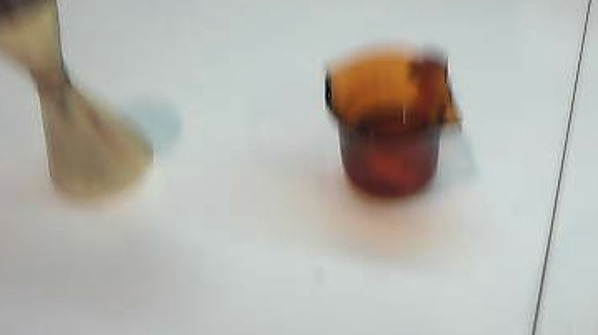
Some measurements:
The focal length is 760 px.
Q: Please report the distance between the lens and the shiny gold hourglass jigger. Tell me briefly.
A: It's about 31.1 cm away.
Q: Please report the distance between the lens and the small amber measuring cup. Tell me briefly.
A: It's about 38.6 cm away.
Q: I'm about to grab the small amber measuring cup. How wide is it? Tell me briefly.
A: 5.6 cm, roughly.
